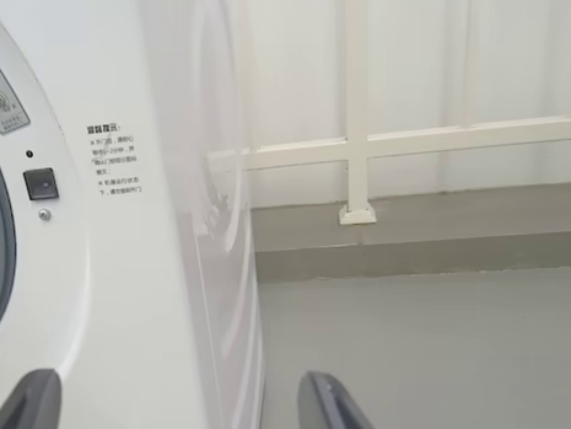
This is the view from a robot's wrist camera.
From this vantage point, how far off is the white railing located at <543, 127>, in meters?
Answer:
1.37 m
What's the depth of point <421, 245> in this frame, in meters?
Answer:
1.30 m
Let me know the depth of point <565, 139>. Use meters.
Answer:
1.38 m
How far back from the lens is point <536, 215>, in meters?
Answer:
1.36 m
